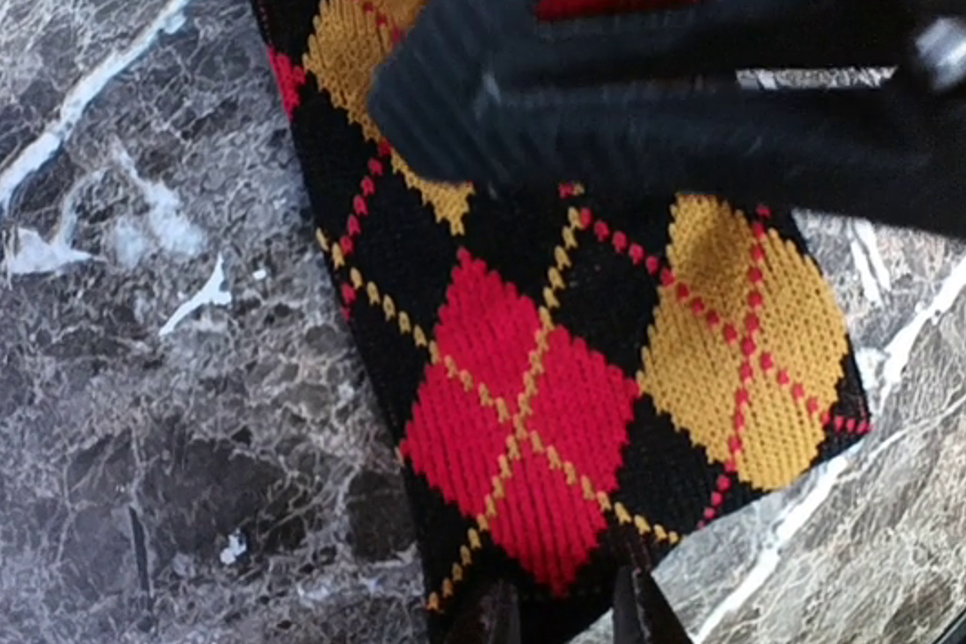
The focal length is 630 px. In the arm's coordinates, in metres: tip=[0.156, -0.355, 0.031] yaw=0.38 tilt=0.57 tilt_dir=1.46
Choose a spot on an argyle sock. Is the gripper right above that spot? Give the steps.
Argyle sock: at (530, 415)
Where the gripper would land: (558, 588)
Offset right in the picture ≈ -0.004 m
Offset up in the picture ≈ 0.031 m
Picture right, in the arm's axes = (cos(yaw), sin(yaw)) = (cos(0.38), sin(0.38)) = (0.929, 0.371)
Picture up, in the arm's axes = (-sin(yaw), cos(yaw)) = (-0.371, 0.929)
Move = offset right * picture right + offset up * picture up = -0.004 * (0.929, 0.371) + 0.031 * (-0.371, 0.929) = (-0.015, 0.027) m
New position = tip + move = (0.156, -0.355) + (-0.015, 0.027) = (0.141, -0.328) m
Length of the move = sqrt((-0.015)^2 + 0.027^2) = 0.031 m
Lined up (within 0.02 m)? 0.031 >= 0.02, so no
